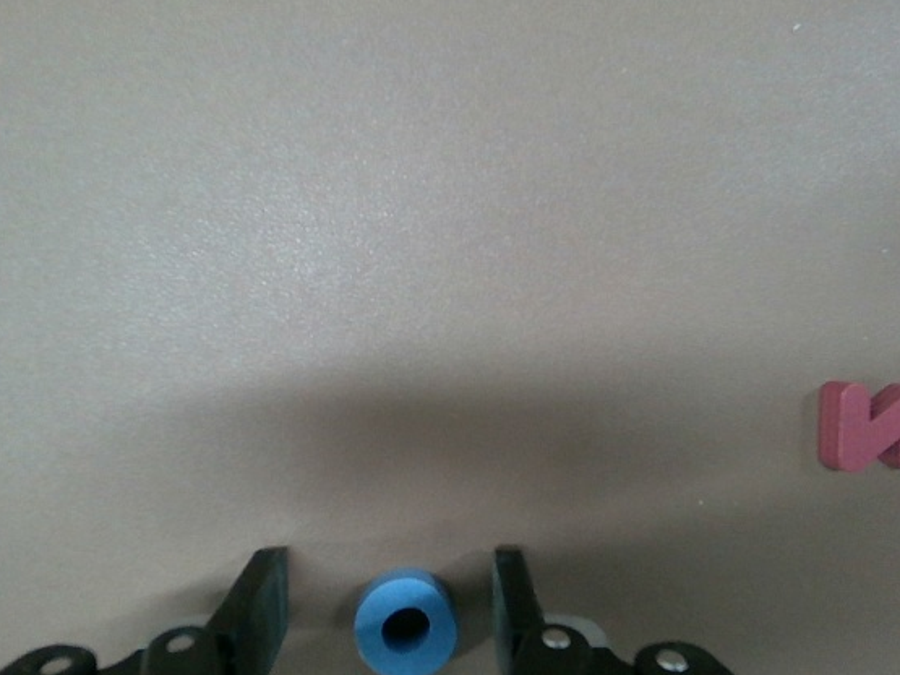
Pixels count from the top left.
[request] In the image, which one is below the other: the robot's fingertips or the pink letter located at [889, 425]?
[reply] the robot's fingertips
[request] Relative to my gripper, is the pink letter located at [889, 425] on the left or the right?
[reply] right
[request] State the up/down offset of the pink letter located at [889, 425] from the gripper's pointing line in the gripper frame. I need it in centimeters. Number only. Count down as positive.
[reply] -4.2
